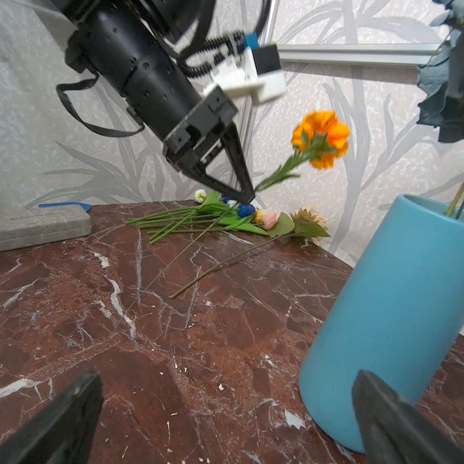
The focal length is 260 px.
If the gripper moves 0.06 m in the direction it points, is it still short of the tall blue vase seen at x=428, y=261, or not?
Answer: Yes
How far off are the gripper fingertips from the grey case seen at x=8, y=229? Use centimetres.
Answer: Approximately 44.9 cm
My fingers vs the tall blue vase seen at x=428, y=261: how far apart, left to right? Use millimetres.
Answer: 143 mm to the right
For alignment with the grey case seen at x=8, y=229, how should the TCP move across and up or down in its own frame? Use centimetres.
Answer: 32.4 cm to the left, 8.5 cm down
